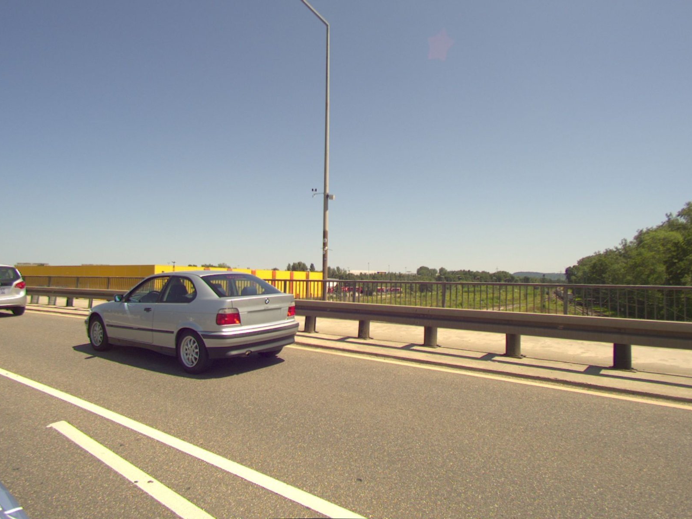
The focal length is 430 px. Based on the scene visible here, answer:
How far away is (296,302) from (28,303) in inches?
429

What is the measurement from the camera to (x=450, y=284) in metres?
9.96

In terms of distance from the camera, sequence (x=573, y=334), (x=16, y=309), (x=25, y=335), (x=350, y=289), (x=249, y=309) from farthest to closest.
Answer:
1. (x=16, y=309)
2. (x=350, y=289)
3. (x=25, y=335)
4. (x=573, y=334)
5. (x=249, y=309)

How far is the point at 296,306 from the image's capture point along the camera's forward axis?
5.63 metres

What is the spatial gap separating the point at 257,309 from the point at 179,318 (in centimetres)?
145

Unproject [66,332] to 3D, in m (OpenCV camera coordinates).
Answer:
(-6.33, 1.60, 9.43)

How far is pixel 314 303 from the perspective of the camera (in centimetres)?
589

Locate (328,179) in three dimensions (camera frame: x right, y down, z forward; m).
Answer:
(-0.50, -2.25, 12.48)

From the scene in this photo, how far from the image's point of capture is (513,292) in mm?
8987

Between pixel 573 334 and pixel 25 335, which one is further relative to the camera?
pixel 25 335

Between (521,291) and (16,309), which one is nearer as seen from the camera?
(521,291)

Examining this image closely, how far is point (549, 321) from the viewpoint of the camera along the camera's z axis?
605cm

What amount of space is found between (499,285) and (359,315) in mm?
3358

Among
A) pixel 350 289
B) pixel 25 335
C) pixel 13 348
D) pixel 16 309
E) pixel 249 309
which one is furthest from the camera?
pixel 16 309

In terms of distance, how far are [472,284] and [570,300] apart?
1.87 m

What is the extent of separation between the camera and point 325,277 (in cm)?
1230

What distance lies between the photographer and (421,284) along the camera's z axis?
10.3 meters

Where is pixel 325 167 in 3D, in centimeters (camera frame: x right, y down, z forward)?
(-59, -262, 1253)

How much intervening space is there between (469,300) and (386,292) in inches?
82.4

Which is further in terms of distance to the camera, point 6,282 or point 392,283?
point 6,282

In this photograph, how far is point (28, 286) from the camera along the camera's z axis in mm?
12176

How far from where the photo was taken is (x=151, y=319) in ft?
20.4

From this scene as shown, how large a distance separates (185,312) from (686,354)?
733 cm
